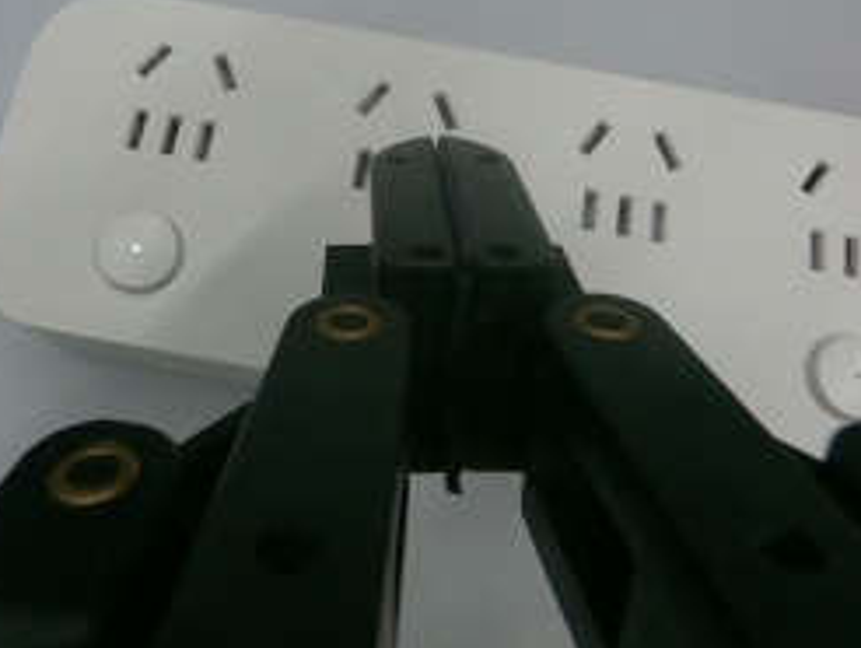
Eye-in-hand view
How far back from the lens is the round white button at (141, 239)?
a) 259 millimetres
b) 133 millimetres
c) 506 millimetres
b
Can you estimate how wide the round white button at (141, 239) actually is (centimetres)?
1.4 centimetres
